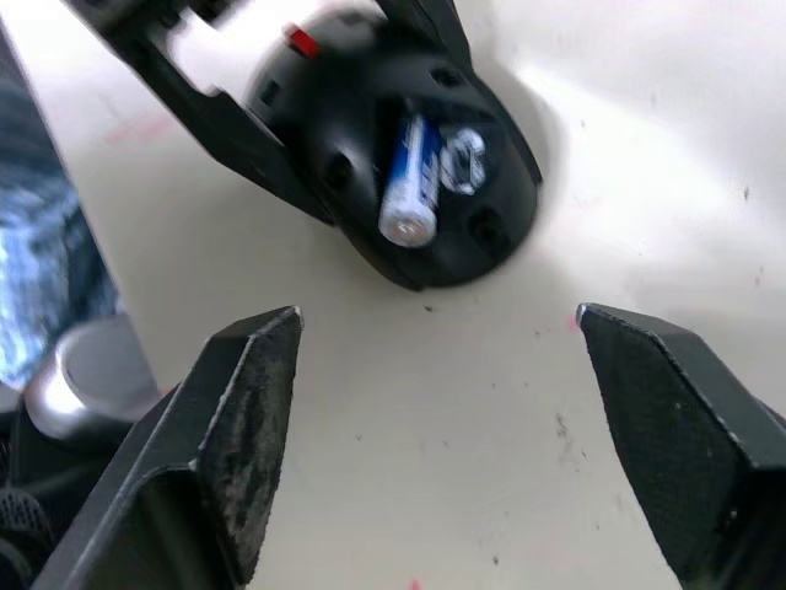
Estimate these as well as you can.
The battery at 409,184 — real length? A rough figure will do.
4 cm
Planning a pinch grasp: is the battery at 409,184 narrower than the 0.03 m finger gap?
yes
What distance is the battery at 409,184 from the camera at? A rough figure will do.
13 cm
